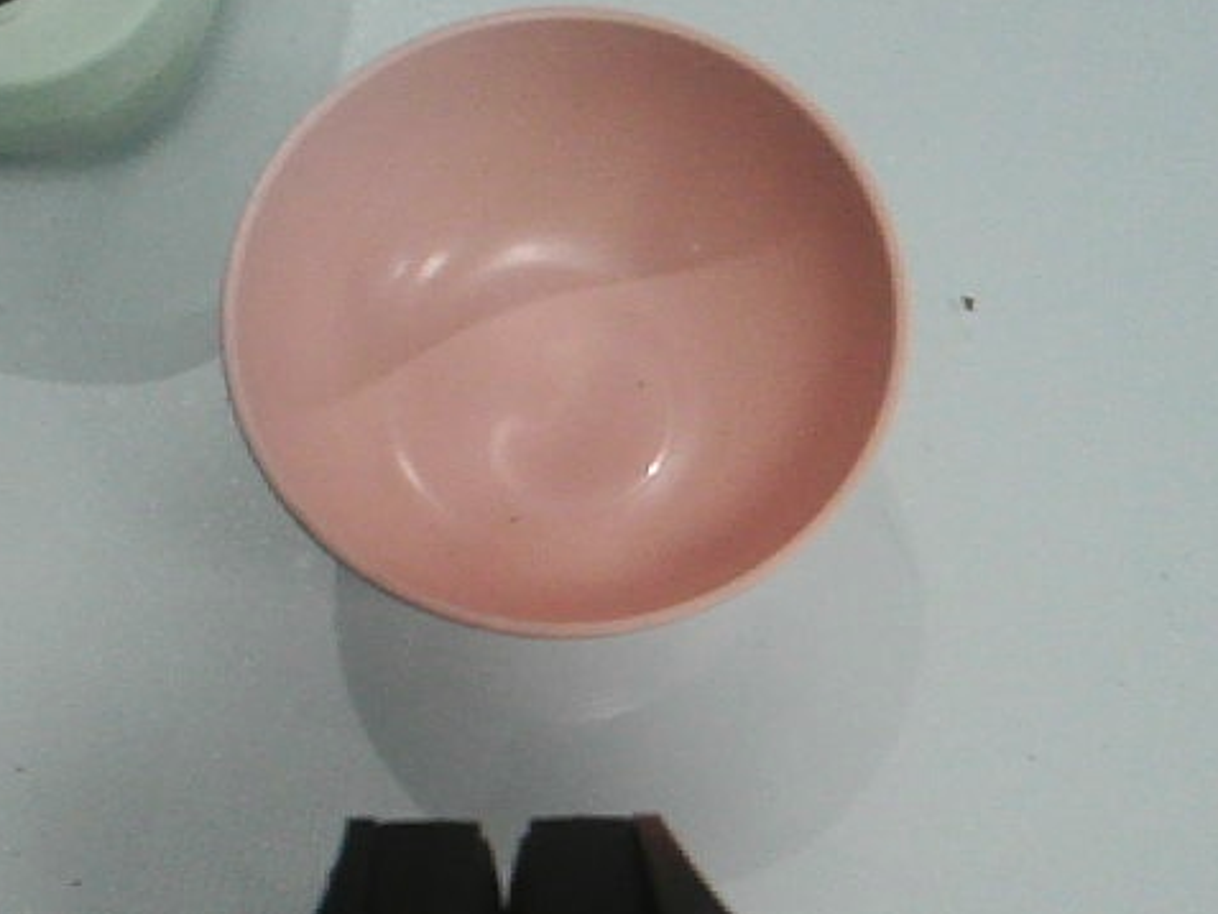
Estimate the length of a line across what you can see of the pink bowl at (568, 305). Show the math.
Real size ≈ 12.6 cm
Edge pixels: (335, 94), (788, 547)
Size in pixels = sqrt((788 - 335)^2 + (547 - 94)^2) = 641 px
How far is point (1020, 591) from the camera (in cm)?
29.0
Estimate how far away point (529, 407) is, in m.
0.29
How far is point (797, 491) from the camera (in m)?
0.26
